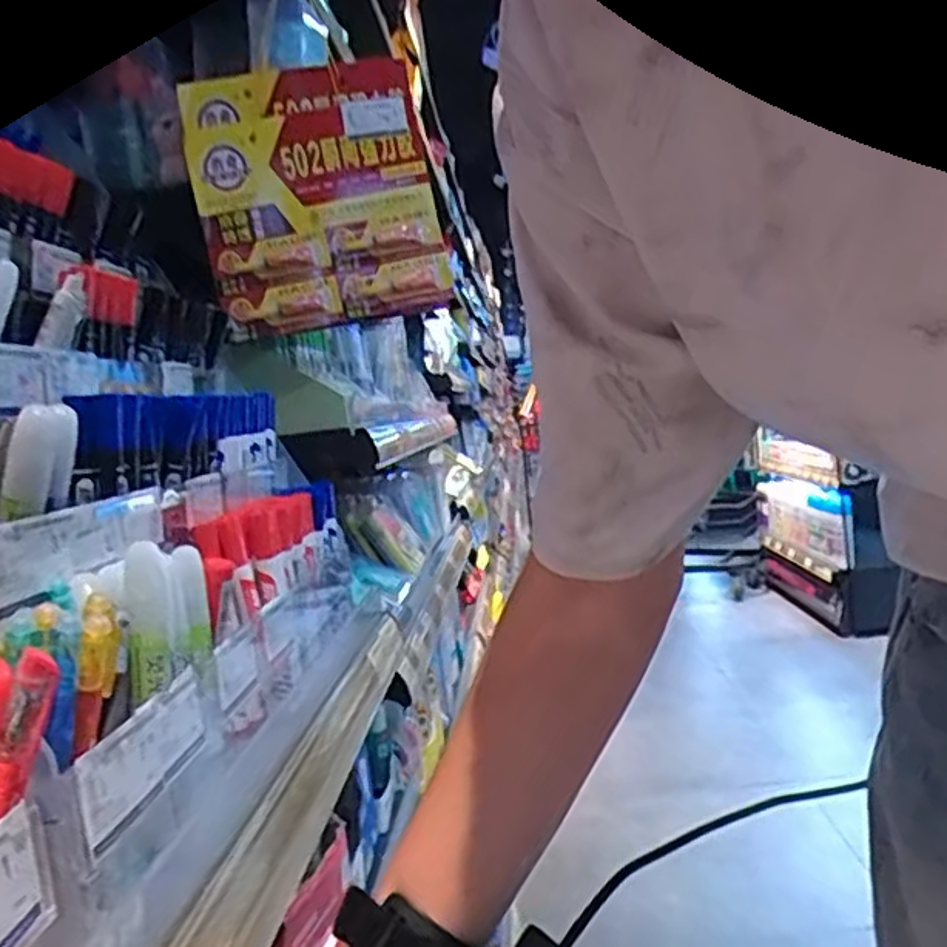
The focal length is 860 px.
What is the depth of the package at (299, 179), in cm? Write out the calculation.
Edge pixels: (290, 69), (332, 325)
Actual span ≈ 26.2 cm
Span in pixels = √((332 − 290)² + (325 − 69)²) = 259 px
Depth = focal length × actual span / span in pixels = 860 × 26.2 / 259 = 87.0 cm
